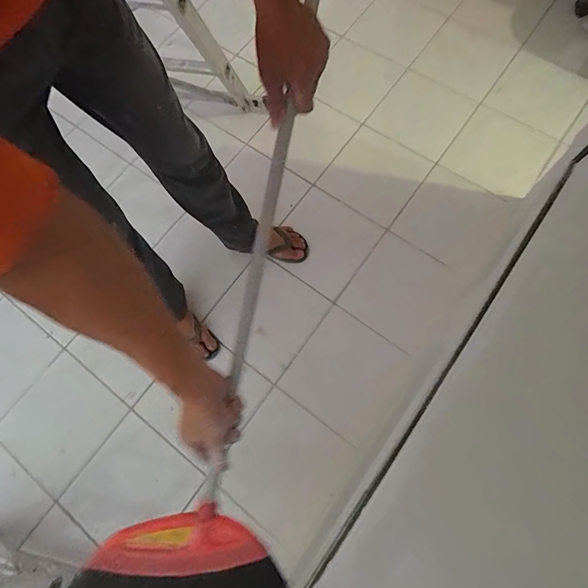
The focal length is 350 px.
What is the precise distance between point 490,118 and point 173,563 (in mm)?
1515

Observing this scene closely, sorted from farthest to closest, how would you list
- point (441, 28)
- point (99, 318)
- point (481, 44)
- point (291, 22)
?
1. point (441, 28)
2. point (481, 44)
3. point (291, 22)
4. point (99, 318)

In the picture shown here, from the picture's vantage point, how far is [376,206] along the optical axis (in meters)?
1.191

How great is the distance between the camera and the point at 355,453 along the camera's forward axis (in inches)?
38.42

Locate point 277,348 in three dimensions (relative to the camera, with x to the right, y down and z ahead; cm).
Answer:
(-4.3, 16.7, 110.2)

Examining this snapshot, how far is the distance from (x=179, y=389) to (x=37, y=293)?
0.568ft

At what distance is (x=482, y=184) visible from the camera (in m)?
1.145

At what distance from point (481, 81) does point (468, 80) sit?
0.057 meters

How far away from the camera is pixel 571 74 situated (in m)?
1.214

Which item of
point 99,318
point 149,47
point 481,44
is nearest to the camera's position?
point 99,318

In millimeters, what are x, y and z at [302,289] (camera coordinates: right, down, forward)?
(34, -16, 1137)

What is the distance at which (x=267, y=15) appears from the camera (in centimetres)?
41.4

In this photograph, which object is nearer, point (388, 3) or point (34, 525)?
point (34, 525)

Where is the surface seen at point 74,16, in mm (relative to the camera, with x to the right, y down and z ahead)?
(-275, -353, 464)

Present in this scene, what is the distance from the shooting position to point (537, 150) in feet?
3.859

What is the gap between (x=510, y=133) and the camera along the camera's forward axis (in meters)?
1.200

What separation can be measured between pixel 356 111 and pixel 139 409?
4.037 feet

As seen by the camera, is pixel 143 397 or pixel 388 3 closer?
pixel 143 397

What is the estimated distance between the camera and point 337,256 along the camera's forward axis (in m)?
1.164

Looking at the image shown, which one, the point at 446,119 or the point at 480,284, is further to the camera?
the point at 446,119

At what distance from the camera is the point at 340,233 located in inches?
46.72

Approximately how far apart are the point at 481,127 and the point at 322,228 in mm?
693

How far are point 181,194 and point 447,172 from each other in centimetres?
88.0
